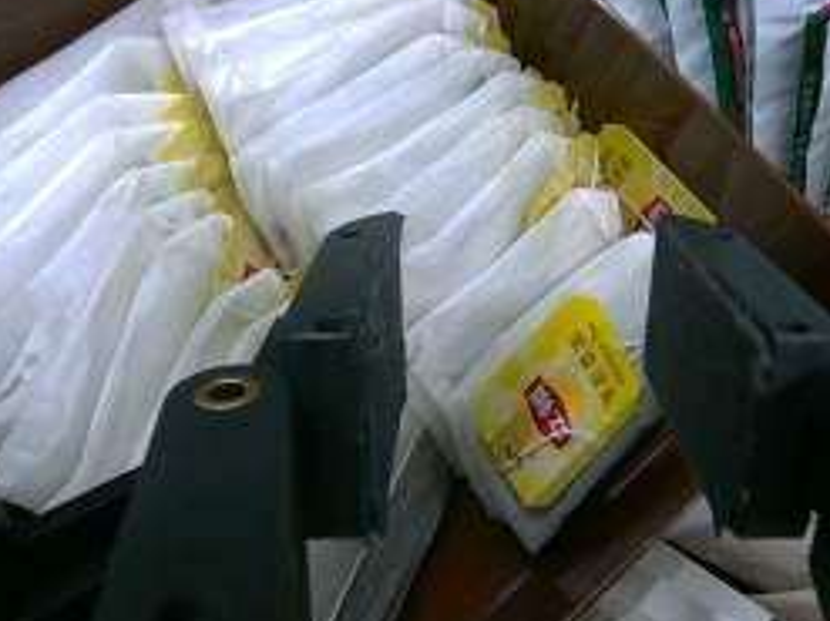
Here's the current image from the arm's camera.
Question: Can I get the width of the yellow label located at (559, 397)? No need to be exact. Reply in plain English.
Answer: About 0.03 m, judging by the image.

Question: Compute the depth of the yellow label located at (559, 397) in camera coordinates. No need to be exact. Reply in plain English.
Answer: It's about 0.12 m away.

